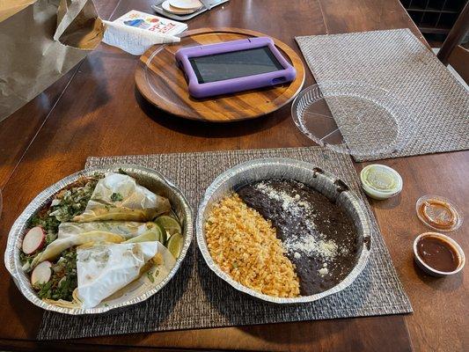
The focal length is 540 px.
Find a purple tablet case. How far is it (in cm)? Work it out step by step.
Location: (238, 81)
Edges: (182, 69), (293, 67)
Size in the image = sqrt((293 - 182)**2 + (69 - 67)**2) = 111 px
Real size ~ 19.2 cm
Depth = focal length * real size / size in the image = 540 * 19.2 / 111 = 93.4 cm
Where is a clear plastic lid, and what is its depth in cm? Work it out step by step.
Location: (353, 118)
Edges: (292, 105), (413, 131)
Size in the image = sqrt((413 - 292)**2 + (131 - 105)**2) = 124 px
Real size ~ 21.2 cm
Depth = focal length * real size / size in the image = 540 * 21.2 / 124 = 92.3 cm
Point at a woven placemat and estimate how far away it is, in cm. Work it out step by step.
Location: (215, 293)
Edges: (43, 317), (384, 245)
Size in the image = sqrt((384 - 43)**2 + (317 - 245)**2) = 349 px
Real size ~ 44.4 cm
Depth = focal length * real size / size in the image = 540 * 44.4 / 349 = 68.7 cm
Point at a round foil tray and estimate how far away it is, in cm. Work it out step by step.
Location: (47, 196)
Edges: (6, 267), (184, 198)
Size in the image = sqrt((184 - 6)**2 + (267 - 198)**2) = 191 px
Real size ~ 25.4 cm
Depth = focal length * real size / size in the image = 540 * 25.4 / 191 = 71.8 cm
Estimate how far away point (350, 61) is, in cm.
105.5
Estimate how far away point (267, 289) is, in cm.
66.6
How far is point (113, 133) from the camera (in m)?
0.894
